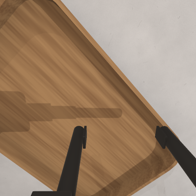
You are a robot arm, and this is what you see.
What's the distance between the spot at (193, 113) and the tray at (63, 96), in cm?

~18 centimeters

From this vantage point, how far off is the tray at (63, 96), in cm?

Roughly 19 centimeters from the viewpoint.

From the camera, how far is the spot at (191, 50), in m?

0.18 meters or so.

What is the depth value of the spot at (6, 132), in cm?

20 centimeters from the camera.

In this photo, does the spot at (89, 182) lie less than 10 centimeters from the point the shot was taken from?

nope

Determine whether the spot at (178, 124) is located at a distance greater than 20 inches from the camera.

nope

